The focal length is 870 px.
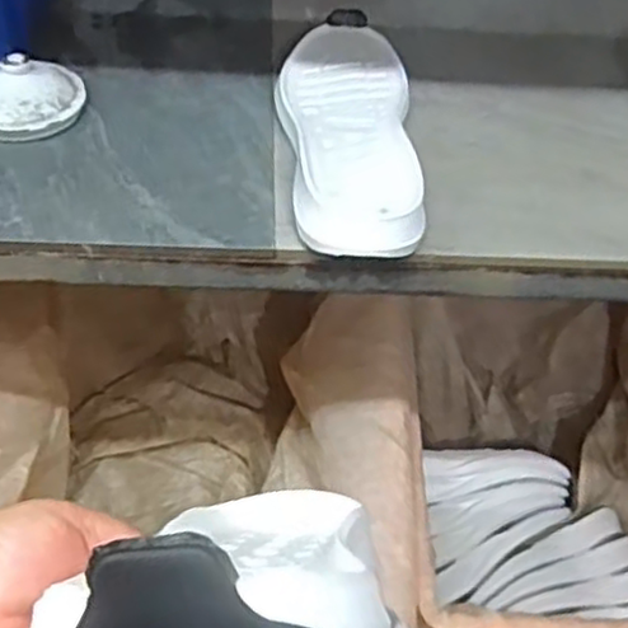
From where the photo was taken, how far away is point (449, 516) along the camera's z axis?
1.286 metres

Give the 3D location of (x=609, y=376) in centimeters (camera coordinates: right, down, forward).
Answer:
(46.7, 9.9, 140.3)

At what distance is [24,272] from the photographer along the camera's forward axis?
2.016 feet

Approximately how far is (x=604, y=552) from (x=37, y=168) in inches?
39.34

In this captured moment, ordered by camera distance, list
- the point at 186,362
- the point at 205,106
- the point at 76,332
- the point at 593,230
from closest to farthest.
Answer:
the point at 593,230
the point at 205,106
the point at 76,332
the point at 186,362

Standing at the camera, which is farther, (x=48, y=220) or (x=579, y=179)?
(x=579, y=179)

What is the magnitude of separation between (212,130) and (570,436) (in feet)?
3.076

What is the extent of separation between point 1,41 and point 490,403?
905mm

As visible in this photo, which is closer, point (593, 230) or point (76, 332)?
point (593, 230)

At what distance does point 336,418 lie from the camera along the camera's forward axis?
0.966m

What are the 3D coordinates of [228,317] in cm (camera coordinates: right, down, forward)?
(-12.7, 0.4, 128.1)

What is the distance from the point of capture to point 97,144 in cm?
68.9

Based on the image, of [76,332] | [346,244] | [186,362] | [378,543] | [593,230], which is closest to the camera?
[346,244]

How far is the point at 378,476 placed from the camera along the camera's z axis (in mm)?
939

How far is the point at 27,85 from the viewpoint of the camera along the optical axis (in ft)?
2.210

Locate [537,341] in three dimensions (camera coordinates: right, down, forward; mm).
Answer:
(363, 44, 1436)

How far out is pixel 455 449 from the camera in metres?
1.347

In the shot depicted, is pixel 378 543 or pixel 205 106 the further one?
pixel 378 543

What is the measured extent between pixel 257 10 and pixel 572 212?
1.315ft

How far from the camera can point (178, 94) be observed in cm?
75.2

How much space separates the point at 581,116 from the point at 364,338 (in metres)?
0.357

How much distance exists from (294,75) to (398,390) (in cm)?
39.9

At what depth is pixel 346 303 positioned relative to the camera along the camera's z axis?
1023 millimetres
